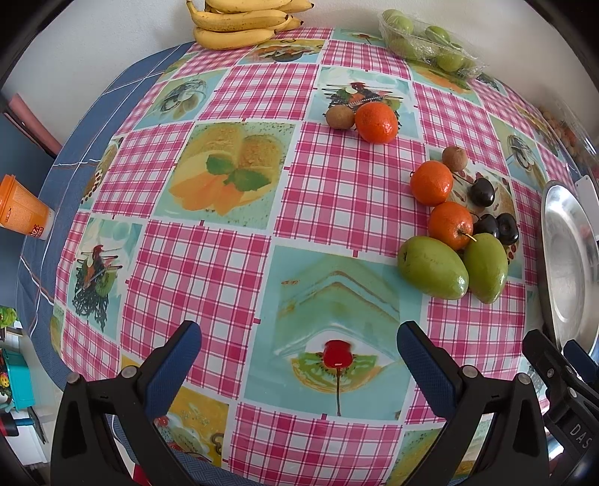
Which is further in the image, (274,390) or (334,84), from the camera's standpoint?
(334,84)

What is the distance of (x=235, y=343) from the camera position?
151mm

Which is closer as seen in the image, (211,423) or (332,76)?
(211,423)

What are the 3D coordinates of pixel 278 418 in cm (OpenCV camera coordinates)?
(-1.4, 11.5, 13.4)

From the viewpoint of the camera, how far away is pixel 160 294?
164mm

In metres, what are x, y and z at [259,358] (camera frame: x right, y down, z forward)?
(-0.027, 0.071, 0.147)

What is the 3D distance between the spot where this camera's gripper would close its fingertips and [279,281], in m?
0.037

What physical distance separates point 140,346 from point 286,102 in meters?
0.280

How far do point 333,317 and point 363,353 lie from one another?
34mm

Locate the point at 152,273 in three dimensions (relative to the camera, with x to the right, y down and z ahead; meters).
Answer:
(-0.126, 0.015, 0.169)

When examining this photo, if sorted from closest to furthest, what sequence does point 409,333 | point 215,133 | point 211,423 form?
point 409,333 → point 211,423 → point 215,133

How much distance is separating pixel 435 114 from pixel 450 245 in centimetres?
17.7

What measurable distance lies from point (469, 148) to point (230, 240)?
26.8 cm

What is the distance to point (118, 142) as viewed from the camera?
0.226 meters

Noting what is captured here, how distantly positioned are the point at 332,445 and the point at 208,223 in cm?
20.0

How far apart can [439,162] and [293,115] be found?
0.486 feet

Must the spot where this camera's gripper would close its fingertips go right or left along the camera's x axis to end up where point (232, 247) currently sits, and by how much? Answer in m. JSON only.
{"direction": "left", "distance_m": 0.050}

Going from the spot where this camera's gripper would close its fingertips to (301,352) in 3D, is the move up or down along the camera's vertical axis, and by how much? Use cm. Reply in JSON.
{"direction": "down", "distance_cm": 3.0}

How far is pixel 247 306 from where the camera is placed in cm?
15.8

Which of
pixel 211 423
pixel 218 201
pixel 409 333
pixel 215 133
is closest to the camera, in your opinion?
pixel 409 333

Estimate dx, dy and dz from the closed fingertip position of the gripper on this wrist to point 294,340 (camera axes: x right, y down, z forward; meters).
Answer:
(-0.003, 0.022, 0.019)

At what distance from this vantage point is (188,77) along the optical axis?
0.819 ft

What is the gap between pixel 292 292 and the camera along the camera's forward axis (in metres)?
0.159

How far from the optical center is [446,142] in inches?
7.32

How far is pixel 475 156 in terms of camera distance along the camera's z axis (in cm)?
18.0

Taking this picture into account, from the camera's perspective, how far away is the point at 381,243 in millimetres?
164

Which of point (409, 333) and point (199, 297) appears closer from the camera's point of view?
point (409, 333)
